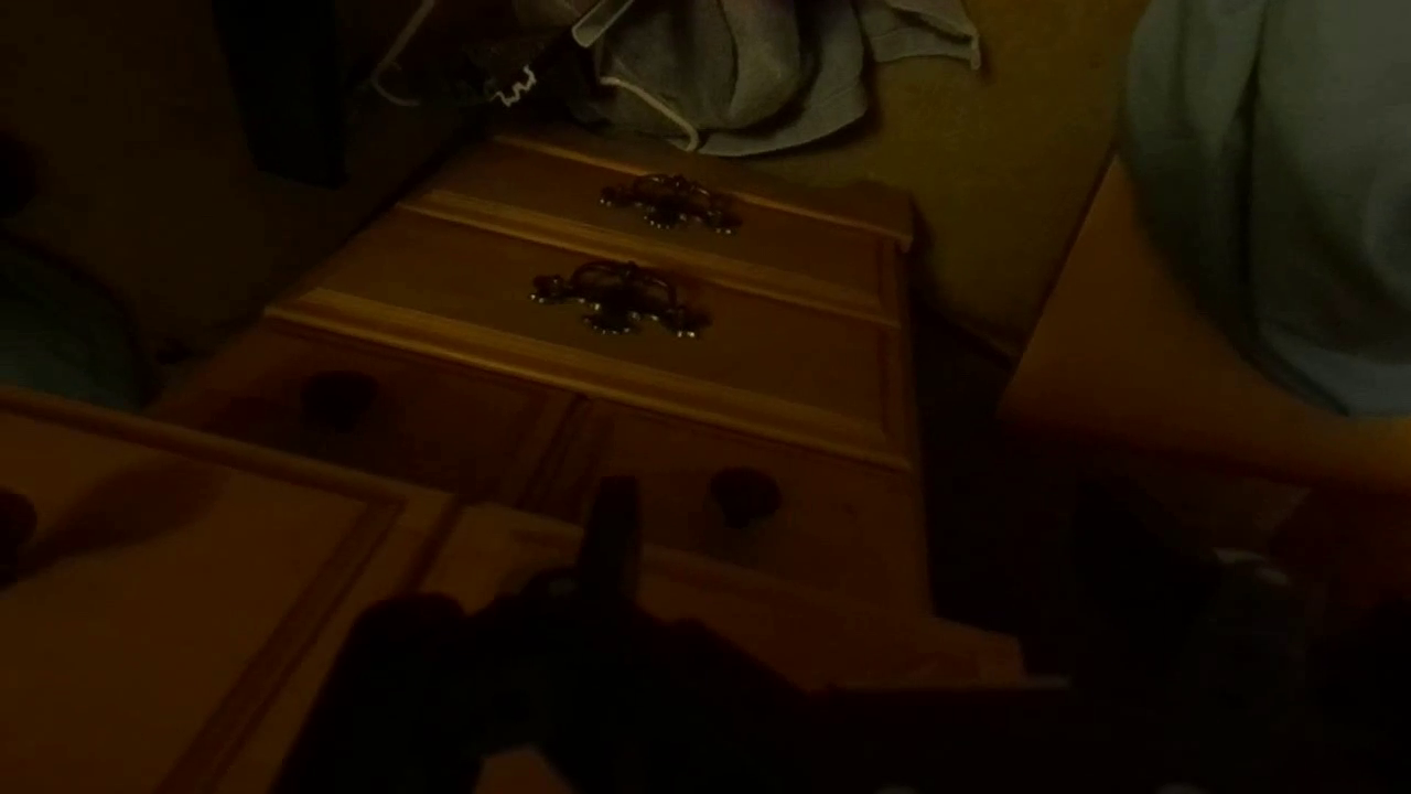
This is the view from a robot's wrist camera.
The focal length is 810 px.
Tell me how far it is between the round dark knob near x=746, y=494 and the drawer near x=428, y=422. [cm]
Estimated: 15.5 cm.
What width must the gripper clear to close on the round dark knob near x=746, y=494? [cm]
Around 2.8 cm, I'd say.
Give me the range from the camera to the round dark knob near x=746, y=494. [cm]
Its depth is about 35.5 cm.
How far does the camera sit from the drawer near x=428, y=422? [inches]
The camera is 15.1 in from the drawer near x=428, y=422.
